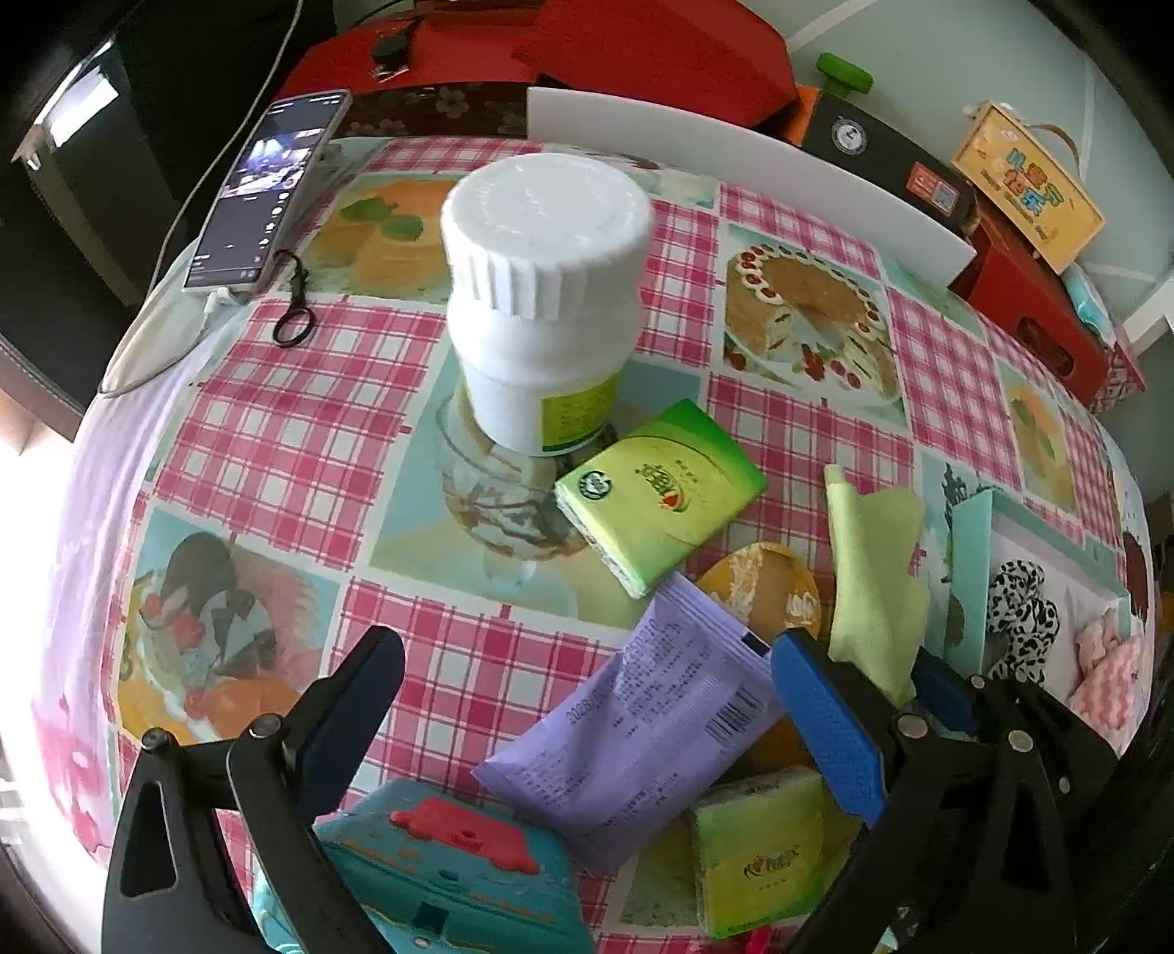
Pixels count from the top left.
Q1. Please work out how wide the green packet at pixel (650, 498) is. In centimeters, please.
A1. 4.6 cm.

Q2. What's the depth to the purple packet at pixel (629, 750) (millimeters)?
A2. 129 mm.

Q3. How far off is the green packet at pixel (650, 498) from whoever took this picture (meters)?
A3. 0.149 m.

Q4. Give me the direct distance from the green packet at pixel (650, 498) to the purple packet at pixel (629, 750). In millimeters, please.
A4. 83 mm.

